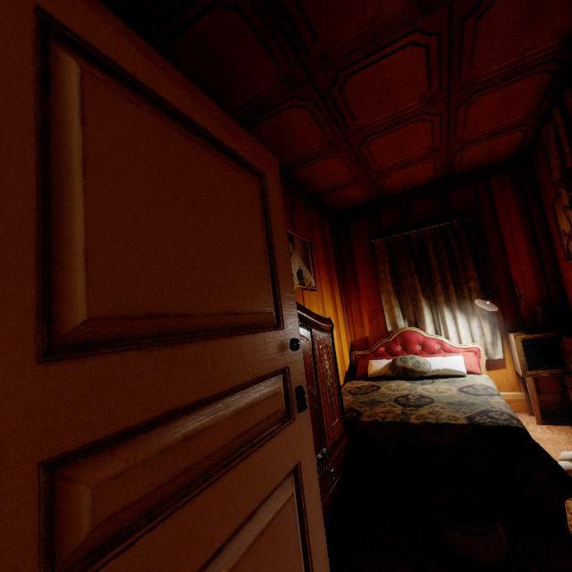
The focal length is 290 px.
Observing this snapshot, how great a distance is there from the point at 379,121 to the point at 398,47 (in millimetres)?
671

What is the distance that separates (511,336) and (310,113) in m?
3.08

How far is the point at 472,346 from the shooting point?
11.0ft

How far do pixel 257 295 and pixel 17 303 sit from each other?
688 millimetres

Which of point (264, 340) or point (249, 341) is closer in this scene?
point (249, 341)

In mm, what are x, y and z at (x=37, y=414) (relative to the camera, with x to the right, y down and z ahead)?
(-398, 205, 458)

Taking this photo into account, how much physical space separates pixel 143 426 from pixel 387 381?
3.11 meters

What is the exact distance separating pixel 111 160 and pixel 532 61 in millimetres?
2856

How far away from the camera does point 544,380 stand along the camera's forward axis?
3.17m

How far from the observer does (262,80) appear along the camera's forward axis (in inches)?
75.2

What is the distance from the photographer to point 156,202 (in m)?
0.73

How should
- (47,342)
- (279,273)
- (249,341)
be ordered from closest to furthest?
(47,342) < (249,341) < (279,273)

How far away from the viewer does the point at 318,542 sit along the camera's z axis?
1.14 meters

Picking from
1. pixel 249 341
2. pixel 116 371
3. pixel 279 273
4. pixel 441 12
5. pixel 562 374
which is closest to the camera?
pixel 116 371

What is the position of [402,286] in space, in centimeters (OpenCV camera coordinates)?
(159, 1, 389)

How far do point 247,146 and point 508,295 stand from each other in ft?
10.9

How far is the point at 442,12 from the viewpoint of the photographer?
1.61 meters

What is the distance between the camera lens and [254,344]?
994 millimetres

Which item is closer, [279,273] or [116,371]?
[116,371]

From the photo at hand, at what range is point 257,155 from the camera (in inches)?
49.4

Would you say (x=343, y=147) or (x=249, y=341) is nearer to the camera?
(x=249, y=341)

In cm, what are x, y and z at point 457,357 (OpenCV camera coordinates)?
(192, 80, 321)

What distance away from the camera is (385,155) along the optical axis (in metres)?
2.99
